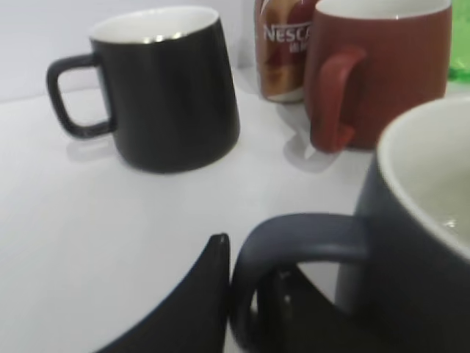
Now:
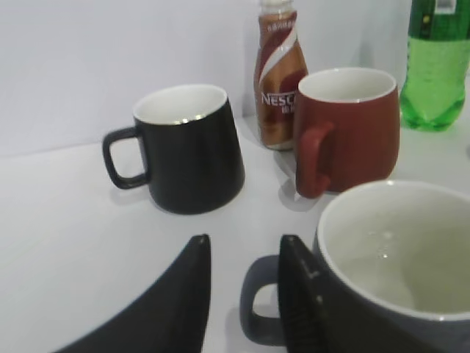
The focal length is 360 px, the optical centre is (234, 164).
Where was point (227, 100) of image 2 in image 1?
[218, 21]
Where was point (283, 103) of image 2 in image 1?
[291, 38]
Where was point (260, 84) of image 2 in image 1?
[262, 14]
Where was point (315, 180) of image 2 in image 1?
[337, 127]
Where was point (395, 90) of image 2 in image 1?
[448, 8]
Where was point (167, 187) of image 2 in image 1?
[136, 136]
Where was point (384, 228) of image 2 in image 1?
[466, 180]
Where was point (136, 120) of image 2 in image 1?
[92, 42]
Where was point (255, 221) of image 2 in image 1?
[254, 183]
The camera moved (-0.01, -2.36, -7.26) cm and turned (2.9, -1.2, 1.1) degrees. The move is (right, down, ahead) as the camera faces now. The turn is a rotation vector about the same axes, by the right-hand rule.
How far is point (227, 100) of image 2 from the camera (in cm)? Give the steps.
Same point in image 1: (218, 21)
Lens distortion: small
Without the rotation = (218, 21) rotated by (-2.9, 1.2, -1.1) degrees = (223, 42)
Disparity in y = 42 - 100 = -58 px
Pixels from centre = 42 - 164 = -122 px
Depth = (focal length * move down - pixels from centre * move ahead) / disparity = (360 * (-2.36) - (-122) * (-7.26)) / (-58) = (-849.6 - 885.72) / (-58) = -1735.32 / (-58) = 29.9 cm
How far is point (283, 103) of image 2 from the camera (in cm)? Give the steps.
Same point in image 1: (291, 38)
Lens distortion: small
Without the rotation = (291, 38) rotated by (-2.9, 1.2, -1.1) degrees = (296, 57)
Disparity in y = 57 - 103 = -46 px
Pixels from centre = 57 - 164 = -107 px
Depth = (focal length * move down - pixels from centre * move ahead) / disparity = (360 * (-2.36) - (-107) * (-7.26)) / (-46) = (-849.6 - 776.82) / (-46) = -1626.42 / (-46) = 35.4 cm
